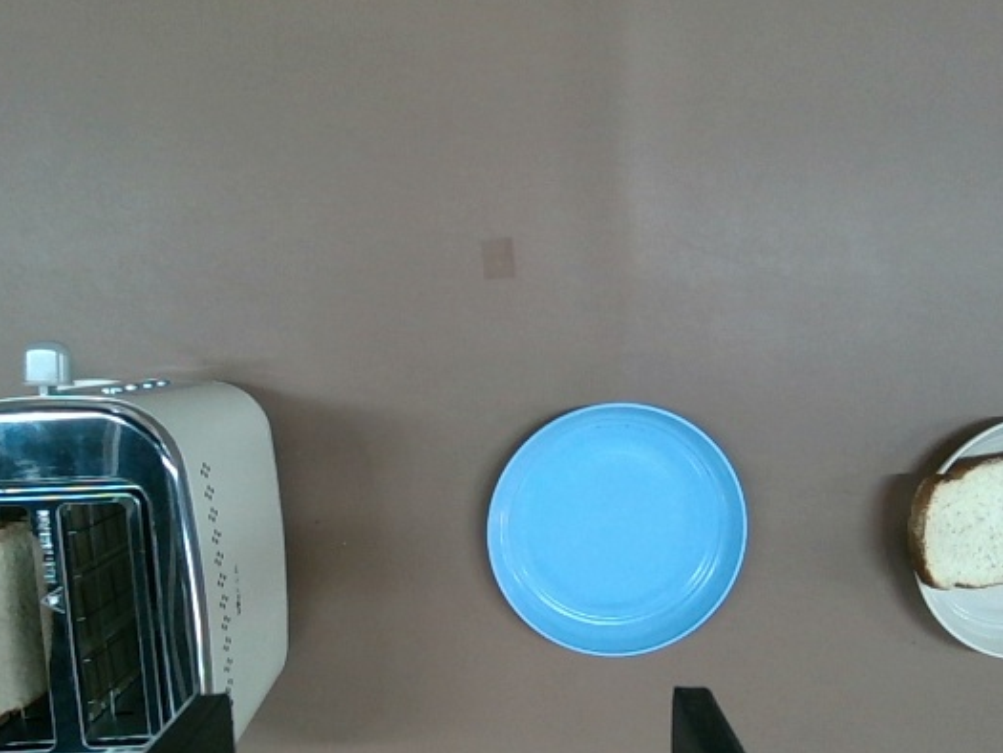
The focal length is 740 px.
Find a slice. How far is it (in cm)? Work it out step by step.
Location: (988, 520)
Edges: (978, 457), (1000, 583)
Size in the image = sqrt((1000 - 978)^2 + (583 - 457)^2) = 128 px
Real size: about 10.2 cm
Depth = focal length * real size / size in the image = 740 * 10.2 / 128 = 59.0 cm
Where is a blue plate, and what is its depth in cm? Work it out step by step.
Location: (619, 526)
Edges: (488, 529), (746, 529)
Size in the image = 746 - 488 = 258 px
Real size: about 19.8 cm
Depth = focal length * real size / size in the image = 740 * 19.8 / 258 = 56.8 cm
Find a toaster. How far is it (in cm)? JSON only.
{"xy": [144, 482], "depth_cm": 38.9}
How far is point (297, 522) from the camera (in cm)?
57.8
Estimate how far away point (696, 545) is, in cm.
57.8
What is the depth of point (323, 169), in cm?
54.5
